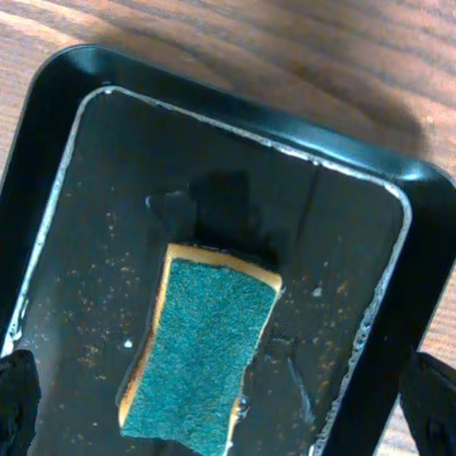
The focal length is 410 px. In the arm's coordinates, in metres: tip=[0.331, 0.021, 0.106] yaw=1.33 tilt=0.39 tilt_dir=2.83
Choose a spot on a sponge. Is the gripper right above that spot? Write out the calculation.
Sponge: pixel (198, 348)
Where the gripper would land: (212, 291)
Offset right in the picture ≈ -0.006 m
Offset up in the picture ≈ -0.027 m
Picture right, in the arm's axes = (cos(yaw), sin(yaw)) = (cos(1.33), sin(1.33)) = (0.238, 0.971)
Picture up, in the arm's axes = (-sin(yaw), cos(yaw)) = (-0.971, 0.238)
Move = offset right · picture right + offset up · picture up = -0.006 · (0.238, 0.971) + (-0.027) · (-0.971, 0.238) = (0.025, -0.012) m
Target = tip + move = (0.331, 0.021) + (0.025, -0.012) = (0.356, 0.009) m
Distance to move = √(0.025² + (-0.012)²) = 0.028 m
Lined up (within 0.02 m)? 0.028 ≥ 0.02, so no
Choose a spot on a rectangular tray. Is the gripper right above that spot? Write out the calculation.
Rectangular tray: pixel (66, 190)
Where the gripper would land: (212, 291)
Offset right in the picture ≈ -0.072 m
Offset up in the picture ≈ 0.045 m
Picture right, in the arm's axes = (cos(yaw), sin(yaw)) = (cos(1.33), sin(1.33)) = (0.238, 0.971)
Picture up, in the arm's axes = (-sin(yaw), cos(yaw)) = (-0.971, 0.238)
Move = offset right · picture right + offset up · picture up = -0.072 · (0.238, 0.971) + 0.045 · (-0.971, 0.238) = (-0.061, -0.059) m
Target = tip + move = (0.331, 0.021) + (-0.061, -0.059) = (0.270, -0.038) m
Distance to move = √((-0.061)² + (-0.059)²) = 0.085 m
Lined up (within 0.02 m)? 0.085 ≥ 0.02, so no
